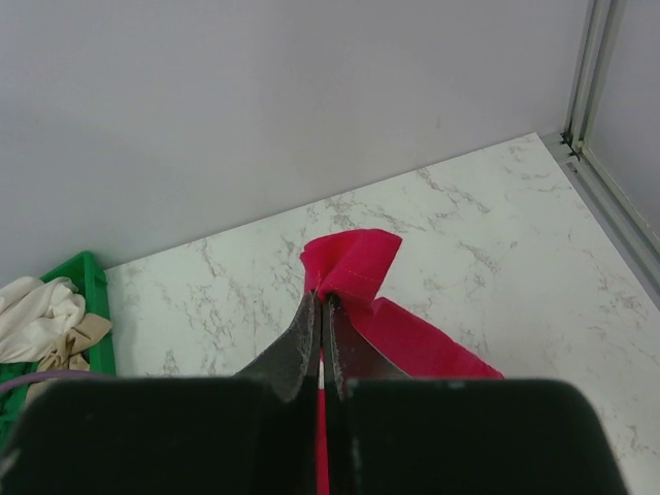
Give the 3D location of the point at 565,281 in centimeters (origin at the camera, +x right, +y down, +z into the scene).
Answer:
(30.5, 4.2, 51.3)

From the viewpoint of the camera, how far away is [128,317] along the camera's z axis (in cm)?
72.5

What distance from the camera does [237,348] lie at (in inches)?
24.20

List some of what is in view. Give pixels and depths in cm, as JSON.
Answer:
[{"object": "red fabric", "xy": [356, 263], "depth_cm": 14.3}]

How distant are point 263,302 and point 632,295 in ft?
1.639

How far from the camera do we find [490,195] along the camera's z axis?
2.039ft

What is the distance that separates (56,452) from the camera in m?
0.031

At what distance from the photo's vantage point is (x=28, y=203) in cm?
66.3

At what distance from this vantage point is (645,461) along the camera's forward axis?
0.393 m

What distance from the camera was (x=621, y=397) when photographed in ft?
1.401

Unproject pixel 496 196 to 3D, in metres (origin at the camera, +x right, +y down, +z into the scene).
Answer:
(0.259, -0.080, 0.617)

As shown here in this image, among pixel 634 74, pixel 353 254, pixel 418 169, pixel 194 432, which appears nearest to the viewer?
pixel 194 432

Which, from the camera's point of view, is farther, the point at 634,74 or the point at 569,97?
the point at 569,97

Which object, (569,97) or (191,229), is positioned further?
(191,229)

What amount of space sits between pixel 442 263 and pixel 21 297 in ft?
2.224

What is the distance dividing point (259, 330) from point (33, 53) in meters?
0.460

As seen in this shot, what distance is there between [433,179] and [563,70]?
0.239 metres

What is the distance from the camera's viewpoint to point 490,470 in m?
0.030
